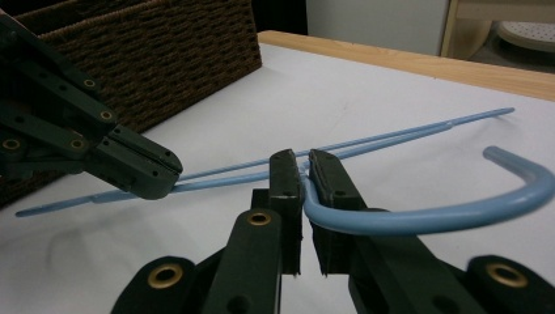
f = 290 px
does the spot at (223, 148) sit closer to the lens than the spot at (402, 25) does
Answer: Yes
Please tell me the depth of the spot at (234, 237) as seen from the camera.
Answer: 6.3 cm
How far away does the spot at (84, 237) sit from the point where this was shot?
Answer: 22.7 cm
